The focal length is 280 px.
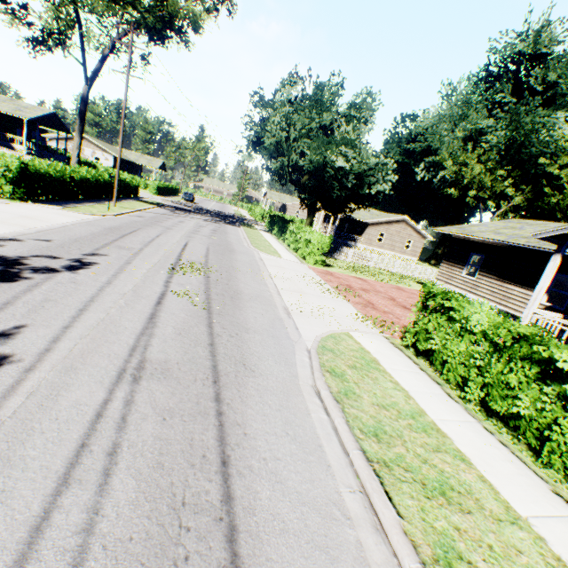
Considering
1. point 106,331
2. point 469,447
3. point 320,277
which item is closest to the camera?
point 469,447

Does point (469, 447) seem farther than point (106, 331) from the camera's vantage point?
No

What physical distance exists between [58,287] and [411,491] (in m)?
8.11

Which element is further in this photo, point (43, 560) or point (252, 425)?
point (252, 425)

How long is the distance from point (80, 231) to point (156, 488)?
12720mm

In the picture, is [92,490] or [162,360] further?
[162,360]

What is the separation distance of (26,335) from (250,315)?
15.7 ft

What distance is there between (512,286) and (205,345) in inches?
672

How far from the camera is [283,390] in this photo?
5238 mm

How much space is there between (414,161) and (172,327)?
57400 mm

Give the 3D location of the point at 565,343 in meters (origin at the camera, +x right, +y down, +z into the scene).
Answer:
(10.69, 2.24, 10.77)

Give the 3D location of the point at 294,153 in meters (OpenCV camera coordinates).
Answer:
(0.81, -10.43, 22.62)

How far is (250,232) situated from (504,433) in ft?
84.4

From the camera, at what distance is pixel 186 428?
3.87 metres

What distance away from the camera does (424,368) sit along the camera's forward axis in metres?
7.53

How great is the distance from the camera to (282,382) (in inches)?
217

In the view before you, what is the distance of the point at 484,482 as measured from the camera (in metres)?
4.18

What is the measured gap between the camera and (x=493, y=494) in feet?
13.1

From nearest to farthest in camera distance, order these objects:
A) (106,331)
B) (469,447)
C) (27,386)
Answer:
(27,386)
(469,447)
(106,331)

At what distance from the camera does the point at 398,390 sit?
19.9ft

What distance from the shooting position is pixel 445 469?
4219 millimetres

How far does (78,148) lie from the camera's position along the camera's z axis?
24.0 m

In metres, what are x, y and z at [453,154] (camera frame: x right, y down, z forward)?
(26.70, -20.39, 44.84)
